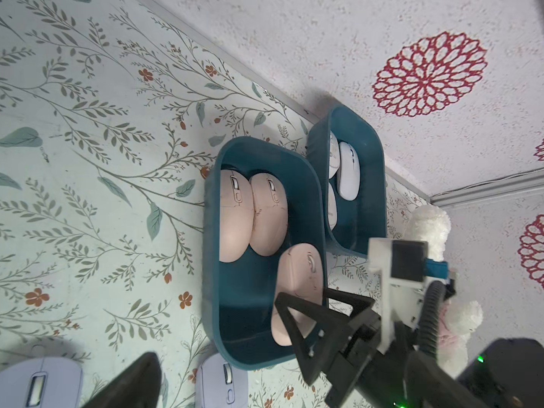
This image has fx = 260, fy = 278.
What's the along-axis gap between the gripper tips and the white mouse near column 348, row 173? That'd be 16.8 in.
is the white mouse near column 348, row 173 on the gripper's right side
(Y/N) Y
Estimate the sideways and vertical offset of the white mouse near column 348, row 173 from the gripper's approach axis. Move 4.8 in to the right and 2.5 in down.
